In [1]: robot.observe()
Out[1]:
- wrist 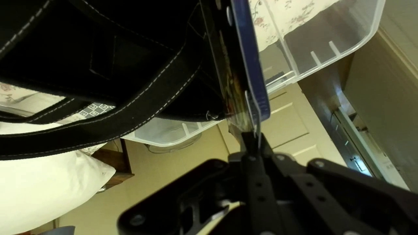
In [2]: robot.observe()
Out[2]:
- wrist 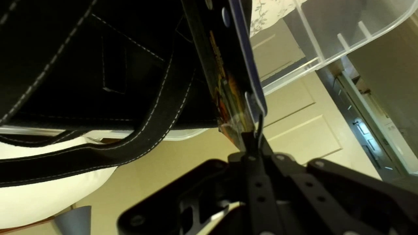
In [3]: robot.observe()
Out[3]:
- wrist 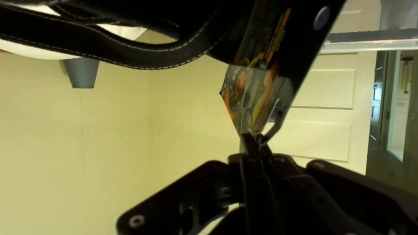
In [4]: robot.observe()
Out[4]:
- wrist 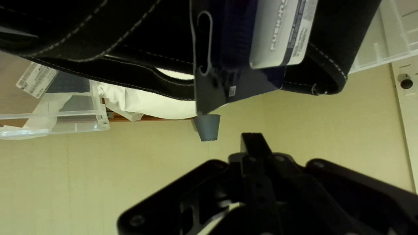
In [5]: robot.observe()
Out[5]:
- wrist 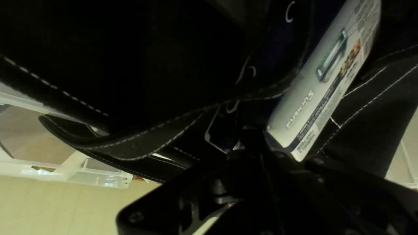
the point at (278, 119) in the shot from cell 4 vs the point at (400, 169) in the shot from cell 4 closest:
point at (400, 169) in the shot from cell 4
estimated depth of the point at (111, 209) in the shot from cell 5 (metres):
1.4
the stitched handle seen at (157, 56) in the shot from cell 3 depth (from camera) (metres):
0.2
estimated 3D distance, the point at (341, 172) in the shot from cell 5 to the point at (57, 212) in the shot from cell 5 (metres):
1.6
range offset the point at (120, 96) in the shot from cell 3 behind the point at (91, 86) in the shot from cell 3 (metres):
0.3
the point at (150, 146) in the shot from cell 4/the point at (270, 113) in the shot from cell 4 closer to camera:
point at (150, 146) in the shot from cell 4
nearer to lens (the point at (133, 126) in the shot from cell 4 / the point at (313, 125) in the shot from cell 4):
point at (133, 126) in the shot from cell 4
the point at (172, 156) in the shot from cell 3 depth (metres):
2.0
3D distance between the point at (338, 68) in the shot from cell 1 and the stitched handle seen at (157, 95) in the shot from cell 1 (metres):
3.3
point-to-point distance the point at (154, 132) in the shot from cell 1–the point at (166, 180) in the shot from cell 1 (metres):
1.5
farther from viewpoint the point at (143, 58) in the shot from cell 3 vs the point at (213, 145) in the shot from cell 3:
point at (213, 145) in the shot from cell 3
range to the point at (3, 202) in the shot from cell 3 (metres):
1.2
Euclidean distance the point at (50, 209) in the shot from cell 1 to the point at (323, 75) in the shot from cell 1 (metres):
3.1
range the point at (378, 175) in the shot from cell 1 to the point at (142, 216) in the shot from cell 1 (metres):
4.4
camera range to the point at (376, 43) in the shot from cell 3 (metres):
0.3
